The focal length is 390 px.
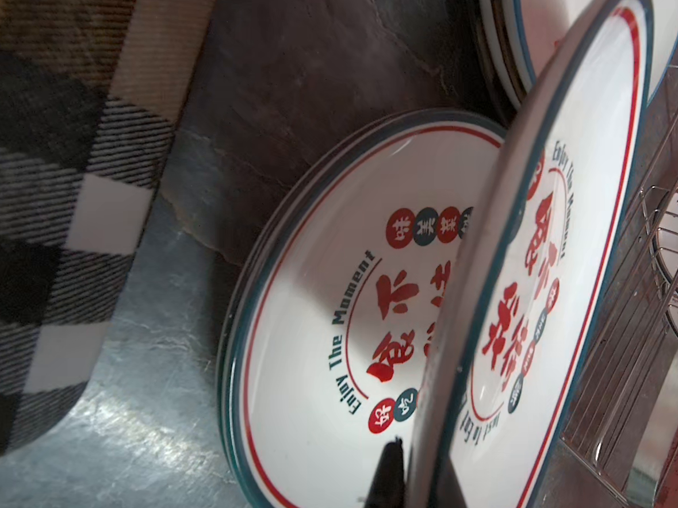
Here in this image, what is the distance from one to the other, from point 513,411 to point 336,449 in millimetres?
82

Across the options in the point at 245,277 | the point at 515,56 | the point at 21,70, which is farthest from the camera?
the point at 515,56

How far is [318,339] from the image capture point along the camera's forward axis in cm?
16.0

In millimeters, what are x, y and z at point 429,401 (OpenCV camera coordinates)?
(16, 25, 68)

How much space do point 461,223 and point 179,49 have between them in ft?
0.44

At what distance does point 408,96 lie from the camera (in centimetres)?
17.9

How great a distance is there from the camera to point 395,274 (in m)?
0.17

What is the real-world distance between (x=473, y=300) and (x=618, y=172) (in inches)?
5.95

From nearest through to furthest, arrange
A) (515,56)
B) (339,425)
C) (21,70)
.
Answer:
(21,70), (515,56), (339,425)

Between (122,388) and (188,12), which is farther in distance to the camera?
(122,388)

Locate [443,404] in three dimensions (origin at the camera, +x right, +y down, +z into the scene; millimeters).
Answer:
(18, 24, 66)

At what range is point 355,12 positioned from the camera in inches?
6.16

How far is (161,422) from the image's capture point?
0.16 m

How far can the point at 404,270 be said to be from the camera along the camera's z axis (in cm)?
17.6

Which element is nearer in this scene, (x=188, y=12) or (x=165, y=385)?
(x=188, y=12)

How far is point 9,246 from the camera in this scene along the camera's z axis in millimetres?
94

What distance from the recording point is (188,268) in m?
0.15

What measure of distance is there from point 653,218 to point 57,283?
485 millimetres

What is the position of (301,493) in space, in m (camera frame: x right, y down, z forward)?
(-0.013, 0.092, 0.168)

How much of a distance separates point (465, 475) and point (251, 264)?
0.342ft

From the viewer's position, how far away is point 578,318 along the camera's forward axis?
7.80 inches

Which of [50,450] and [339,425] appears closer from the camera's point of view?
[50,450]

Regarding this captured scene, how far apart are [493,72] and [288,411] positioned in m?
0.16
